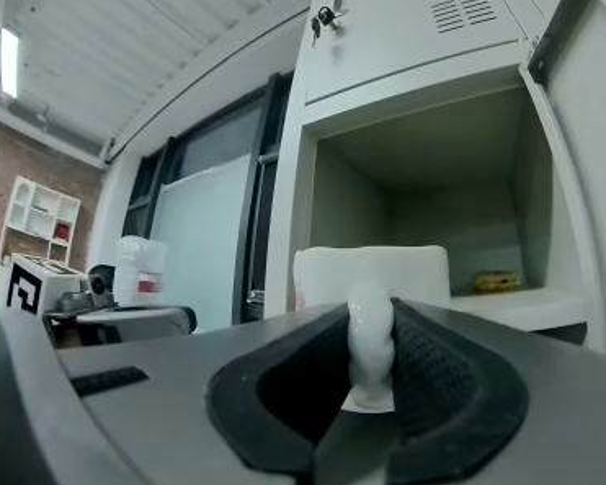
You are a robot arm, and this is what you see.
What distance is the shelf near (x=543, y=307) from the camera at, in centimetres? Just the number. 14.6
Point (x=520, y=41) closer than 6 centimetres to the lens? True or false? False.
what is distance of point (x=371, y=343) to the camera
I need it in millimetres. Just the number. 111
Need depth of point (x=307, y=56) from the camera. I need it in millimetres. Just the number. 295
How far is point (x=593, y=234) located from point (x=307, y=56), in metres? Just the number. 0.394
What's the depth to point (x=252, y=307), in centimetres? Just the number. 134.6
